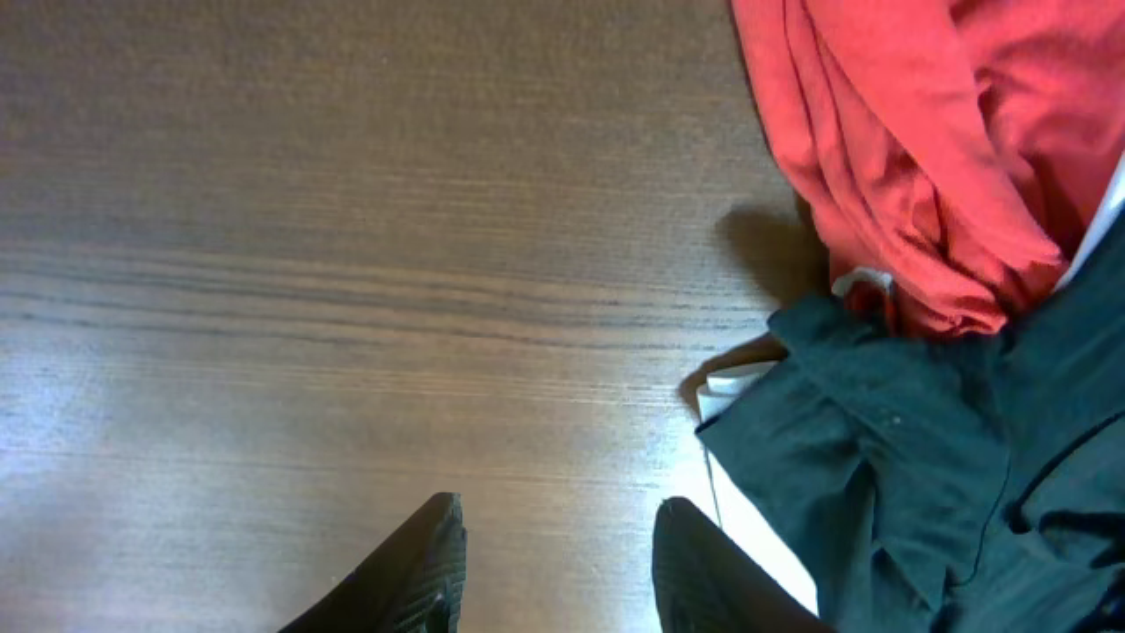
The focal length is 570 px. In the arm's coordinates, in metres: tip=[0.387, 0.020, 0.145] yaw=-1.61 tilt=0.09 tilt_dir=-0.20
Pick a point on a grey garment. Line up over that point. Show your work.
Grey garment: pixel (923, 456)
Where the gripper would land: (554, 274)
Error right in the image: about 0.143 m
Error up in the image: about -0.060 m
Image right, in the arm's axes = (cos(yaw), sin(yaw)) = (cos(-1.61), sin(-1.61)) = (-0.039, -0.999)
Image up, in the arm's axes = (-sin(yaw), cos(yaw)) = (0.999, -0.039)
Move = error right * image right + error up * image up = 0.143 * (-0.039, -0.999) + (-0.060) * (0.999, -0.039) = (-0.066, -0.141) m
Goal = tip + move = (0.387, 0.020) + (-0.066, -0.141) = (0.321, -0.121) m
Distance to move = sqrt((-0.066)^2 + (-0.141)^2) = 0.156 m
Lined up to begin with (within 0.02 m)? 0.156 >= 0.02, so no
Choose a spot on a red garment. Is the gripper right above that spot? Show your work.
Red garment: pixel (943, 104)
Where the gripper would land: (554, 274)
Error right in the image: about 0.131 m
Error up in the image: about 0.068 m
Image right, in the arm's axes = (cos(yaw), sin(yaw)) = (cos(-1.61), sin(-1.61)) = (-0.039, -0.999)
Image up, in the arm's axes = (-sin(yaw), cos(yaw)) = (0.999, -0.039)
Move = error right * image right + error up * image up = 0.131 * (-0.039, -0.999) + 0.068 * (0.999, -0.039) = (0.063, -0.134) m
Goal = tip + move = (0.387, 0.020) + (0.063, -0.134) = (0.450, -0.114) m
Distance to move = sqrt(0.063^2 + (-0.134)^2) = 0.148 m
Lined up (within 0.02 m)? 0.148 >= 0.02, so no
